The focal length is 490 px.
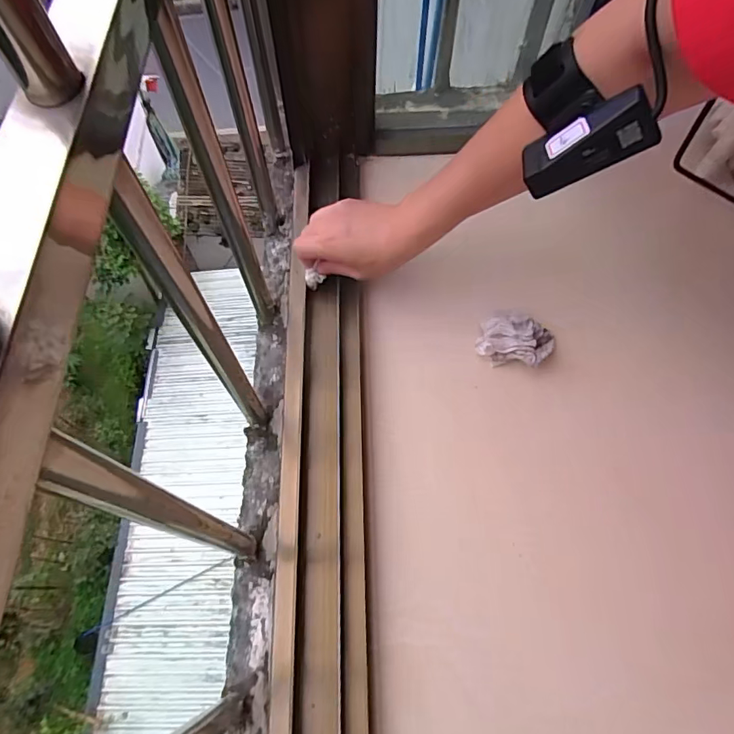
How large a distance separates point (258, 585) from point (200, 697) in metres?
0.150

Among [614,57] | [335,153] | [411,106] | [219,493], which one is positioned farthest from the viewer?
[219,493]

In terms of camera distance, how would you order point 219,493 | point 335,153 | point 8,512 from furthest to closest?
point 219,493 → point 335,153 → point 8,512

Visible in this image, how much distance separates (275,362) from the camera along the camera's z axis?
1.588 ft

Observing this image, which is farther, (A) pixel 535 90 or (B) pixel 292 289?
(B) pixel 292 289

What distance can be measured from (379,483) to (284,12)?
525 mm

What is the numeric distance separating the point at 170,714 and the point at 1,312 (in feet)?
1.471

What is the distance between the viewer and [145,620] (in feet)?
1.547

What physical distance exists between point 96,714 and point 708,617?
53.0 cm

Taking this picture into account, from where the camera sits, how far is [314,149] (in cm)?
54.7

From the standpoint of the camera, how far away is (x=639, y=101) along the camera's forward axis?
0.258 meters

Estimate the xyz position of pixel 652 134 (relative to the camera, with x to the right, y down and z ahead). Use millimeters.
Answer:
(156, -127, 266)

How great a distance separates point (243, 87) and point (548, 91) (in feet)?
0.849

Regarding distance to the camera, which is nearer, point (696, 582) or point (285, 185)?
point (696, 582)

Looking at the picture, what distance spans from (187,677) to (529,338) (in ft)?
1.463

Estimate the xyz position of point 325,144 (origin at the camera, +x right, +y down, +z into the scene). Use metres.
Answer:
(-0.047, -0.251, 0.550)

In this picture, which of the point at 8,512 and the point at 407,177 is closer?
the point at 8,512

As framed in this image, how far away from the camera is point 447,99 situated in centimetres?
63.1

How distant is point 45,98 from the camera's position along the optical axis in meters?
0.158

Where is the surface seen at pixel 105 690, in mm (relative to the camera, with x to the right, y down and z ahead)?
(-228, 283, 425)

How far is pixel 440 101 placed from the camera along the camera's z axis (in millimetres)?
633

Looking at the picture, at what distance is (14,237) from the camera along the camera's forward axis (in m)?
0.137

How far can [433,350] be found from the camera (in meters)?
0.485
